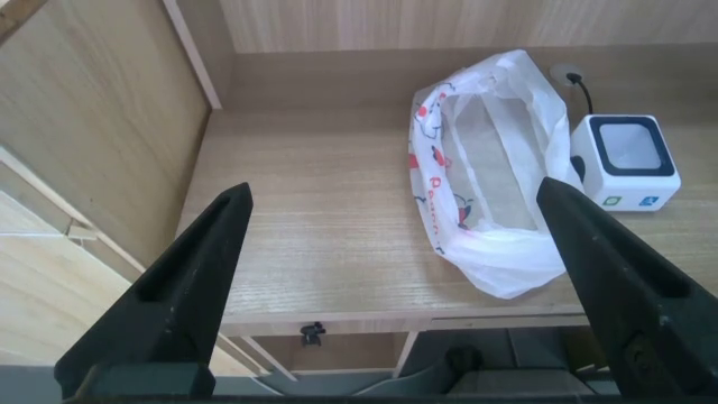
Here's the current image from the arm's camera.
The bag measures 20.0 cm across.
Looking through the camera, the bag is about 53.9 cm away.
